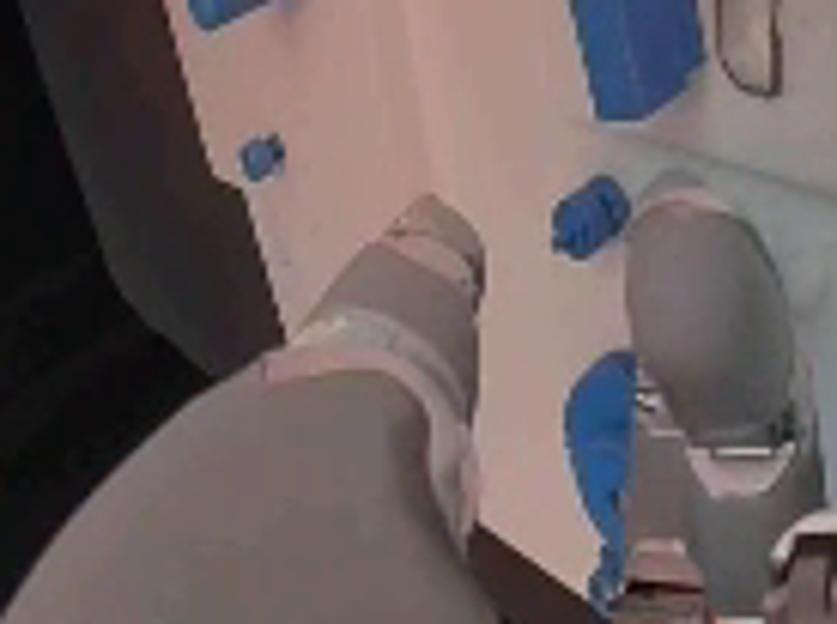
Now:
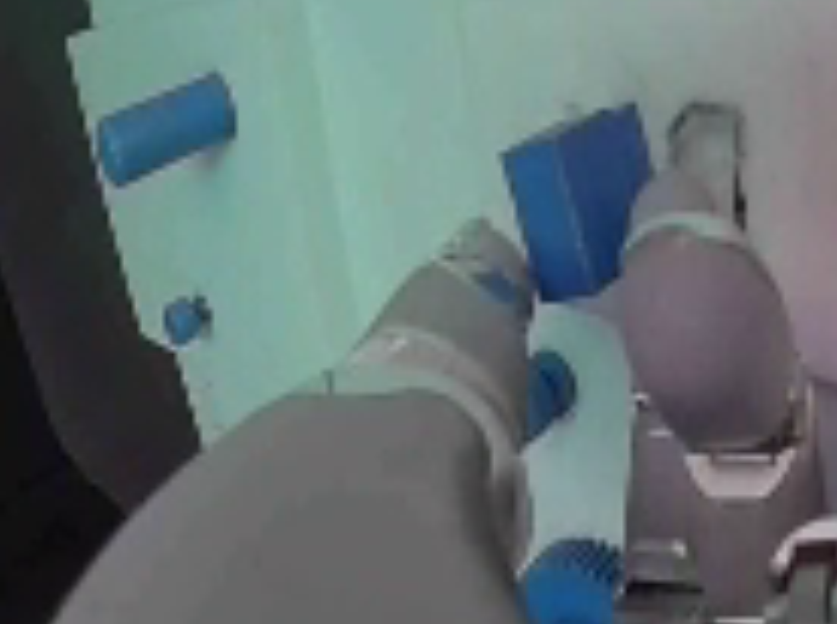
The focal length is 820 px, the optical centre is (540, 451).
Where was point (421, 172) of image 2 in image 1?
[490, 14]
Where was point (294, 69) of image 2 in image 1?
out of view
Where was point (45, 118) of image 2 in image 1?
out of view
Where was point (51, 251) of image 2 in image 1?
[115, 103]
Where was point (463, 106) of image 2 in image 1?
out of view
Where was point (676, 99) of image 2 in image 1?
out of view
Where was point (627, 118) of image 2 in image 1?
out of view
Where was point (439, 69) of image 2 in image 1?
out of view
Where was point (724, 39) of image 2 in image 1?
out of view
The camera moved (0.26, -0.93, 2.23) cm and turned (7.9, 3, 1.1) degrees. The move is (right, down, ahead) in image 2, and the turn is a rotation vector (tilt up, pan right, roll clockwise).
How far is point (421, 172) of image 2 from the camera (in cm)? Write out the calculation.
Match in image 1: (490, 14)
Lens distortion: too large to triangulate
Depth ≈ 18.9 cm
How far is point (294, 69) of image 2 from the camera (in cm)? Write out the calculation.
Match in image 1: out of view, so can't triangulate
Depth ≈ 19.6 cm
